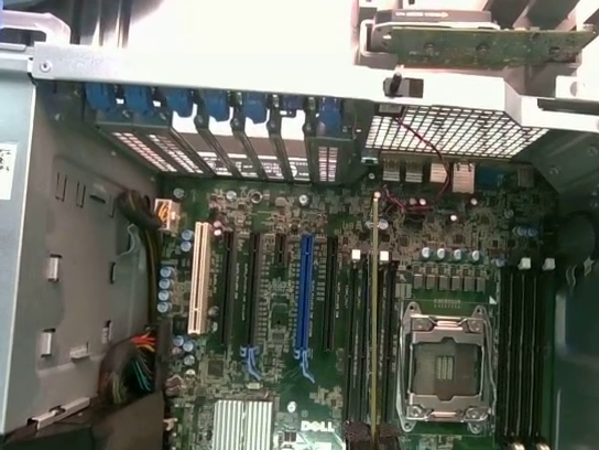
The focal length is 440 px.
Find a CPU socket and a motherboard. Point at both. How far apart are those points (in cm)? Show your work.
CPU socket: at (446, 381), depth ≈ 35.0 cm
Motherboard: at (358, 275), depth ≈ 35.3 cm
Offset across the image ≈ 11.1 cm
Depth offset = 35.3 - 35.0 = 0.3 cm
Total distance = √(offset across the image² + depth offset²) = √(11.1² + 0.3²) = 11.1 cm
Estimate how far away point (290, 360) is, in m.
0.347
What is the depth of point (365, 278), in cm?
35.3
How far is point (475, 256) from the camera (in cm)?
35.2
